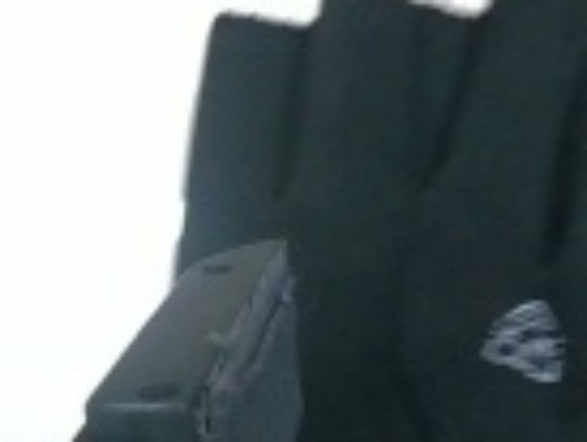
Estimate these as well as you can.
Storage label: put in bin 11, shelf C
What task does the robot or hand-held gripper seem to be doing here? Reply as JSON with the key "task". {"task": "reaching for or handling a dark item of clothing"}
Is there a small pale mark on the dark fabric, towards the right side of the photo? Yes, there is.
So how far away from us is the spot at pixel (32, 195) in this picture? 20.7 centimeters
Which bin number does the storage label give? The label says bin 11.
What depth would a depth sensor at the camera report for the spot at pixel (400, 92)? 18.2 centimeters
Need depth of the black glove at (503, 332) from the camera. 16.3 centimeters
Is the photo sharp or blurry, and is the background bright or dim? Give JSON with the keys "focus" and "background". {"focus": "blurry", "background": "bright"}
